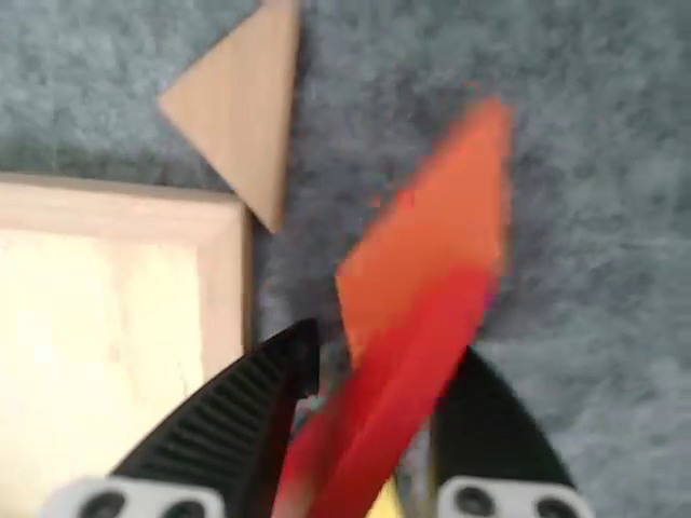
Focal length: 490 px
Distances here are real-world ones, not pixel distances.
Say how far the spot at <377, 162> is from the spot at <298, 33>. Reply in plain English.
roughly 30 mm
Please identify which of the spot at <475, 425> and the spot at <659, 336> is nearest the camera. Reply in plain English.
The spot at <475, 425> sits closer.
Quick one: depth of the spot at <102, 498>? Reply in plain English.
It's roughly 72 mm from the lens.
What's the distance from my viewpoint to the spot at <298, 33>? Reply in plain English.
96 mm, roughly.
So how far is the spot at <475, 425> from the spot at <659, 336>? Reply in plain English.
About 61 mm.
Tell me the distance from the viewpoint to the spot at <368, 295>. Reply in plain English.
The spot at <368, 295> sits about 106 mm away.
